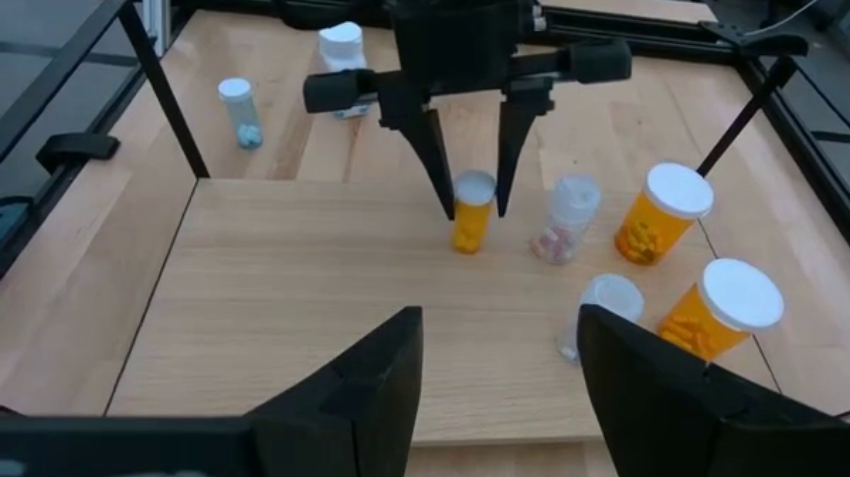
[INFO] jaw tip to the white cap at pixel (677, 190) distance: 242 millimetres
[INFO] shift to point the gripper at the pale blue bottle at pixel (234, 88): 204 millimetres left / 44 millimetres up
[INFO] camera depth of the pale blue bottle at pixel (234, 88): 396 millimetres
